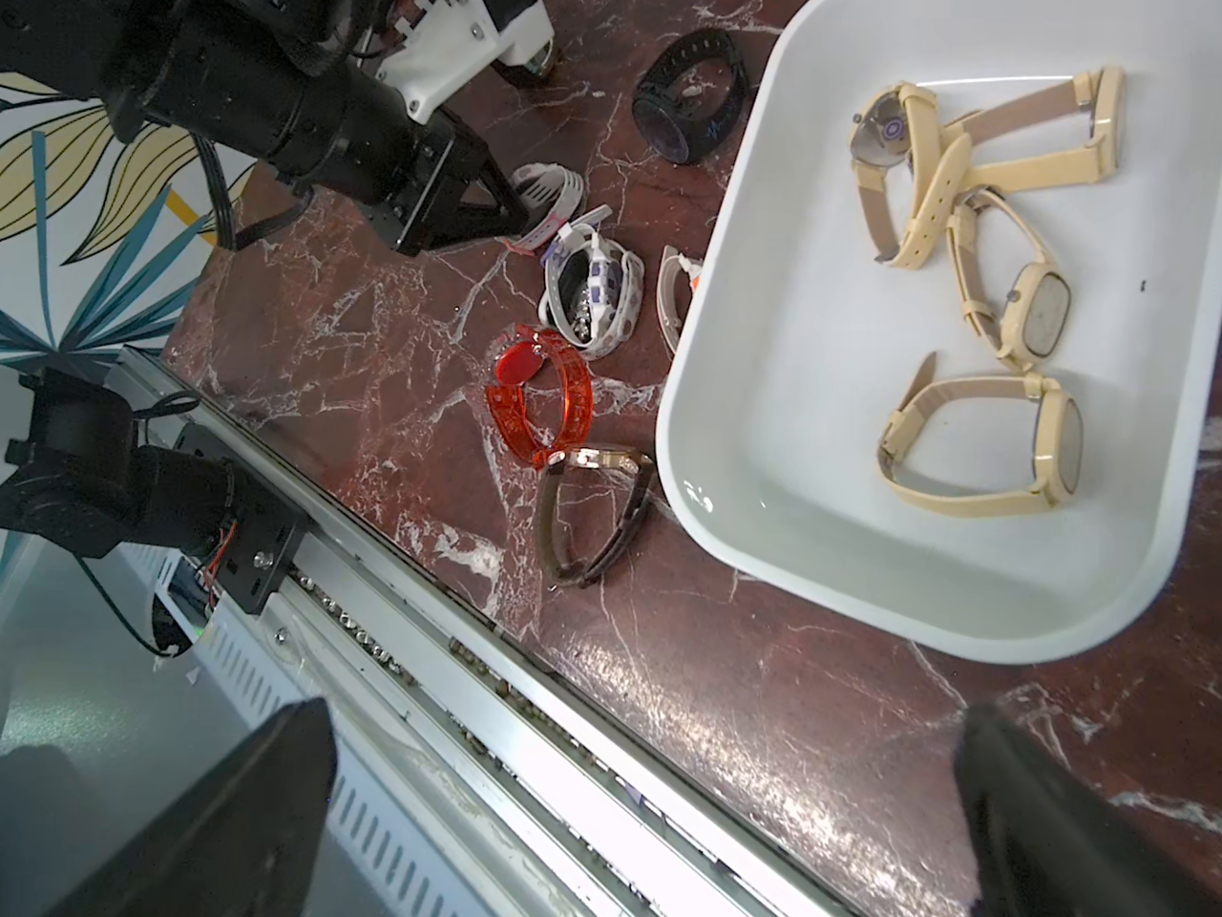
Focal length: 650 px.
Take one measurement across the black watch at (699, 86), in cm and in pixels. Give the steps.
Physical size ~ 7.9 cm
Edge pixels: (652, 147), (734, 42)
Size in the image = sqrt((734 - 652)**2 + (147 - 42)**2) = 133 px
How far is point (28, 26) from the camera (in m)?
0.210
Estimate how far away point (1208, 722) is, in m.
0.204
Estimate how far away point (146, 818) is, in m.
0.428
